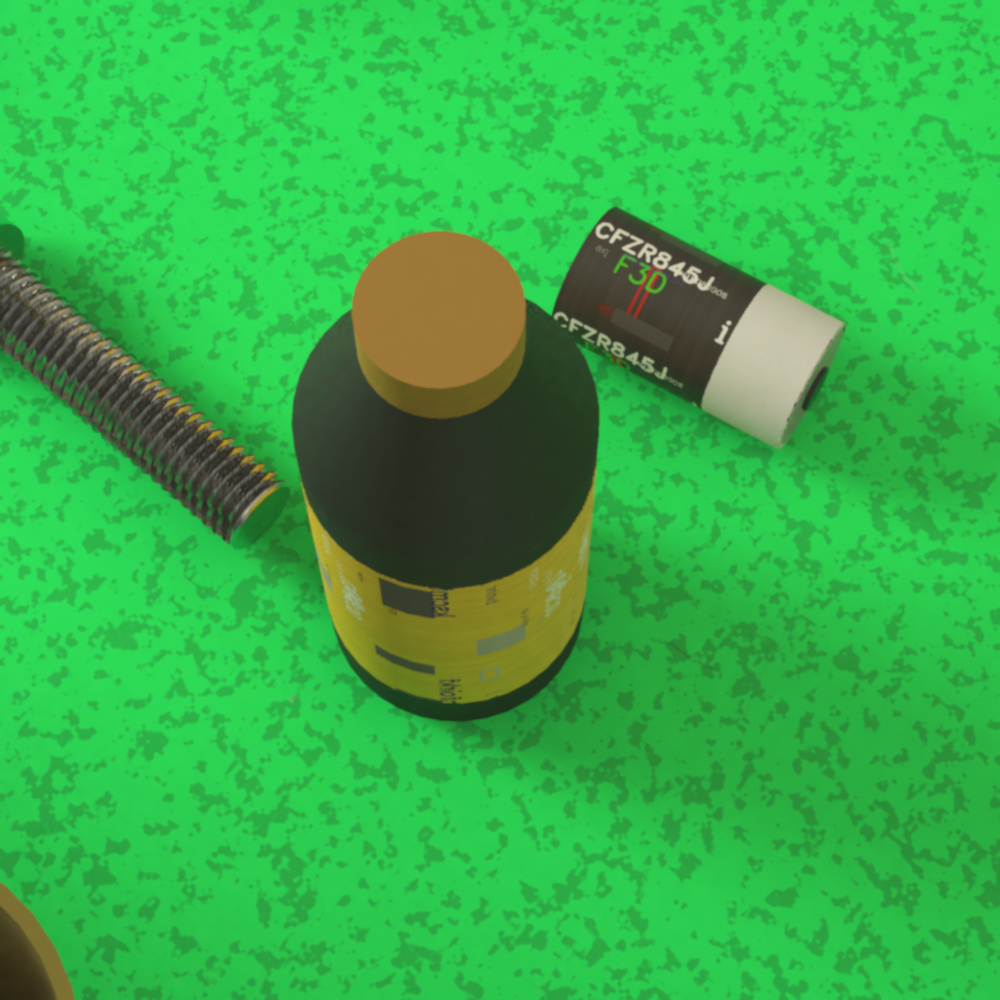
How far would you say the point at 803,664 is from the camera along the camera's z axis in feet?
1.828

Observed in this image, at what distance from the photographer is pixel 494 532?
44.9cm

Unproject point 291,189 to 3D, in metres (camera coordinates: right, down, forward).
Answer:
(-0.052, -0.077, 0.602)

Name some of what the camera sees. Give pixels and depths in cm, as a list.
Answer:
- bottle (449, 479): 43.9 cm

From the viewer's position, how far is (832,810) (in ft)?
1.788

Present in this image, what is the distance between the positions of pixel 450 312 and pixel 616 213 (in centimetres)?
15.6

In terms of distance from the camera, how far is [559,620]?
519 millimetres

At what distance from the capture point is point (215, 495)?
0.549 meters

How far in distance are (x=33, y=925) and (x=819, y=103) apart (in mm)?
299

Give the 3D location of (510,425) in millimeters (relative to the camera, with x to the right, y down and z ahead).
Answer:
(2, -13, 437)

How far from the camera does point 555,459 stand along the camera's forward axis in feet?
1.473

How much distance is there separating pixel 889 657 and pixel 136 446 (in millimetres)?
179

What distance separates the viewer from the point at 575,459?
454 mm

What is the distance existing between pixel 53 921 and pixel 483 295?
198 mm

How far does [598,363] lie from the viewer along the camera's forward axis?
58.5 cm

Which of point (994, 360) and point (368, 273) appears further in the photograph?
point (994, 360)

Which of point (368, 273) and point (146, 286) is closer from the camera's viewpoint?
point (368, 273)
